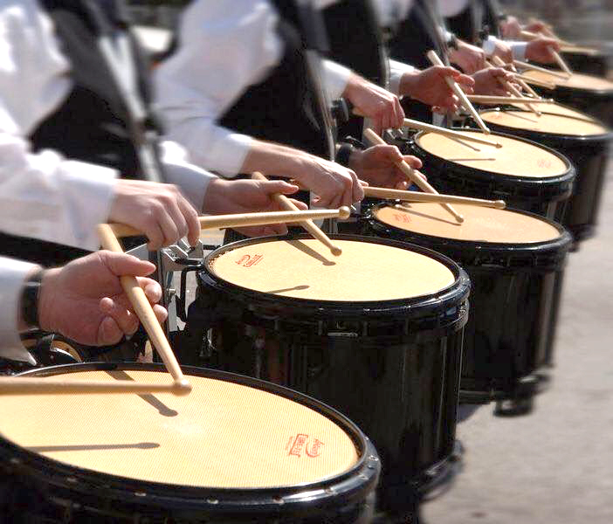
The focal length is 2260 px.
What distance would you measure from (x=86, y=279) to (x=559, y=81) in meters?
9.40

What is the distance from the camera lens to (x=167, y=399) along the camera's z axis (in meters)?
3.23

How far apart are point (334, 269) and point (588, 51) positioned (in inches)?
438

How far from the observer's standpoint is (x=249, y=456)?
2.95 metres

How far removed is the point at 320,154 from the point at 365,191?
573mm

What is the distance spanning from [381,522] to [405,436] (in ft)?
0.60

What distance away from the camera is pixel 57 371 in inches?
130

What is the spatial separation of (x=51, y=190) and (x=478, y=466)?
3321mm

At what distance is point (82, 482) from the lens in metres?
2.62

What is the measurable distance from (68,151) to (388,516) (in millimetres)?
937

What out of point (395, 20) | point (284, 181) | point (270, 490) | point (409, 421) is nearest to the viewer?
point (270, 490)

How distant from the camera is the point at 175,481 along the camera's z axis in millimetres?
2727

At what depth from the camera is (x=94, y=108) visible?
422cm

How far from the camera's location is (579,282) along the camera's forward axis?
1145 cm

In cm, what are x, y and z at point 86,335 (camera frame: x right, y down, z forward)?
(-33, 11, 337)

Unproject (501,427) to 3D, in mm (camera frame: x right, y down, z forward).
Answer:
(656, 557, 7594)

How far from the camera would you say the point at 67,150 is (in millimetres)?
4199

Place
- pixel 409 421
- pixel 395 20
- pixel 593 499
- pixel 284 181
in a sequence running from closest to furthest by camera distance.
pixel 409 421 < pixel 284 181 < pixel 593 499 < pixel 395 20

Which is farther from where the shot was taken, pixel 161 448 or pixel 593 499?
pixel 593 499

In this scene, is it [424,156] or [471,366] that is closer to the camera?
[471,366]

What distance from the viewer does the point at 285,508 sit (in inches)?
106

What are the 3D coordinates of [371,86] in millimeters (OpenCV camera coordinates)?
(195, -527, 6762)

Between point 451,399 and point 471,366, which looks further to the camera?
point 471,366
